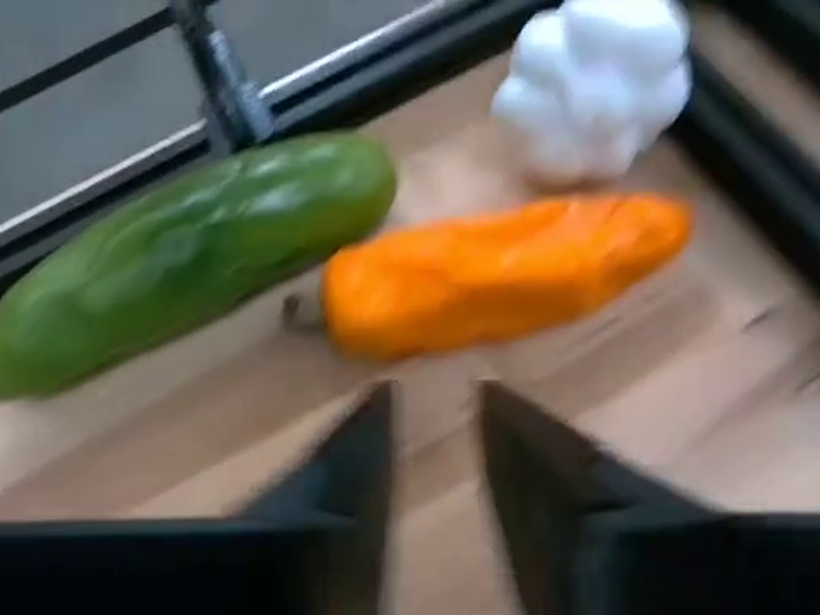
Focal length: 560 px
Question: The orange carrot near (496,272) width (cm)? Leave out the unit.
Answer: 4.1

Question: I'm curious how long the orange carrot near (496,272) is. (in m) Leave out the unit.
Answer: 0.117

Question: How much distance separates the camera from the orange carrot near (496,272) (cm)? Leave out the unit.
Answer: 16.5

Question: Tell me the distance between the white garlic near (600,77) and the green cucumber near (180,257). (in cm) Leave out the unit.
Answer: 14.2

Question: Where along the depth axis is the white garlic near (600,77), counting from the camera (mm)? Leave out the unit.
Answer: 168

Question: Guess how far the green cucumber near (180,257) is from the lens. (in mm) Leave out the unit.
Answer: 176

